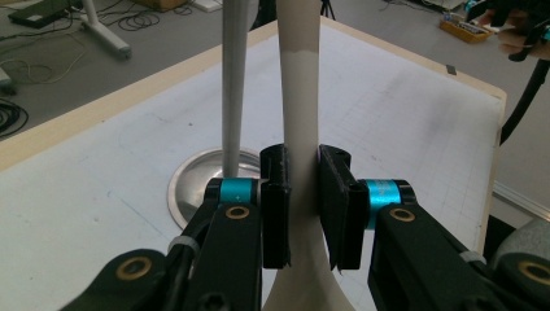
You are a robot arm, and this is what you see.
**Question:** How far away does the long pale spatula at (298, 97) sit from the point where this was shot in millimeters? A rough figure will do.
**Answer:** roughly 93 mm

**Question:** From the camera's point of view, which is nearer: pixel (184, 64) or pixel (317, 201)?
**Answer:** pixel (317, 201)

**Question:** camera to pixel (359, 14) distance pls
I need it in millimeters. A rough figure will do.
**Answer:** roughly 2679 mm

**Question:** Quick sanity check: pixel (14, 46) more than 3000 mm out from the camera? Reply YES or NO.
**Answer:** NO

**Question:** So which is further, pixel (236, 43) or pixel (314, 211)?
**Answer:** pixel (236, 43)

**Question:** 700 mm: is pixel (523, 222) farther than that from the camera? Reply YES or NO.
**Answer:** YES

